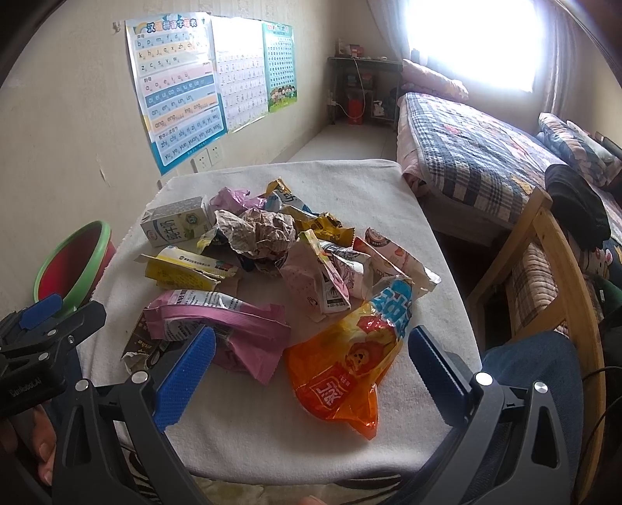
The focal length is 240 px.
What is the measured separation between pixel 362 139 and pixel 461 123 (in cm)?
112.1

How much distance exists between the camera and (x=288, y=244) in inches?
9.94

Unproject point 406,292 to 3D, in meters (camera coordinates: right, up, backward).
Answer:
(0.080, -0.025, -0.190)

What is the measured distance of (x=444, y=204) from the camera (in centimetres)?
43.1

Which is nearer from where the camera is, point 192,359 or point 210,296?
point 192,359

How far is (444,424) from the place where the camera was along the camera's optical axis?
159 millimetres

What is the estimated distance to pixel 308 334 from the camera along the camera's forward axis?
0.235m

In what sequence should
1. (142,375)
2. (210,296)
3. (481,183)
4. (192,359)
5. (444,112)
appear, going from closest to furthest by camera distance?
(142,375) < (192,359) < (210,296) < (481,183) < (444,112)

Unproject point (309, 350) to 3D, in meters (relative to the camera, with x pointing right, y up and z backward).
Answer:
(-0.002, -0.077, -0.199)

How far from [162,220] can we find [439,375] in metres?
0.366

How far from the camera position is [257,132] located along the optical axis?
111.2cm

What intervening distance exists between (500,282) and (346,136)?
1.831 m

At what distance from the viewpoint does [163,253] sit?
269 mm

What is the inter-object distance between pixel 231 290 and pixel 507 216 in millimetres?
539

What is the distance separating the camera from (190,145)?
0.731 meters

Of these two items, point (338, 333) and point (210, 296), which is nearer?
point (338, 333)

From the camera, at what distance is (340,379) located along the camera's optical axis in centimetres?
17.5
